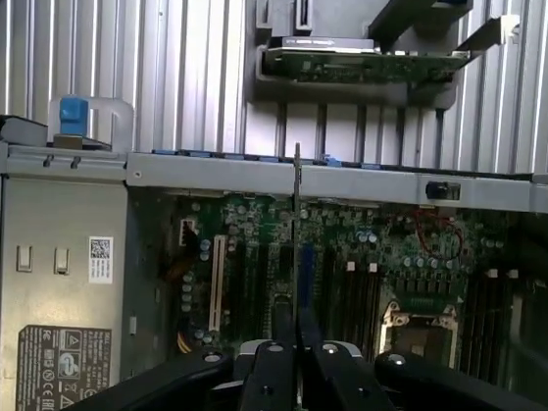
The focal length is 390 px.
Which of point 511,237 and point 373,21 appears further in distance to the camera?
point 511,237

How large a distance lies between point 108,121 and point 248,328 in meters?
0.238

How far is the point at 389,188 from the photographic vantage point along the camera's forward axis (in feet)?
0.711

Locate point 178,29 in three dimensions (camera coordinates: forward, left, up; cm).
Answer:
(36.4, 9.1, 16.7)

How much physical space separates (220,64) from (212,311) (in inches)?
9.22

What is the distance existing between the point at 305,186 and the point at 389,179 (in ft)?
0.156

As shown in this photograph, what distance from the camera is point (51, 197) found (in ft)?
0.670

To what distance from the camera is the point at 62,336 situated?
0.686ft

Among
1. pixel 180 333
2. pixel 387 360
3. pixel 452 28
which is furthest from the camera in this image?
pixel 452 28

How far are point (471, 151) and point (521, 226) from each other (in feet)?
0.286

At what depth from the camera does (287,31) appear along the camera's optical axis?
36.5 cm

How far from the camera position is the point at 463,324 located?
0.385 metres

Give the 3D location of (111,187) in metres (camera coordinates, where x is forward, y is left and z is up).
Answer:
(0.207, 0.089, 0.010)

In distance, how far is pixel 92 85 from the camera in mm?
358

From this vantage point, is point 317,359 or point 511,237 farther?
point 511,237

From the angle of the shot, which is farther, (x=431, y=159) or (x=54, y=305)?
(x=431, y=159)

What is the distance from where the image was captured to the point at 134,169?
205mm

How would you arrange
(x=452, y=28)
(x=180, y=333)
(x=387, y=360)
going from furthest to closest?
1. (x=452, y=28)
2. (x=180, y=333)
3. (x=387, y=360)

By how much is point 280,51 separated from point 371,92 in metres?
0.119

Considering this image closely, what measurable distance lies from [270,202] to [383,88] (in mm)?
158

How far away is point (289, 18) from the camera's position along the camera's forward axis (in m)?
0.365

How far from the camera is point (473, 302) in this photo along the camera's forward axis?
384 millimetres

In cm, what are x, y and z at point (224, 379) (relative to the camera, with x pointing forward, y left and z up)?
(9.8, 1.3, -4.5)
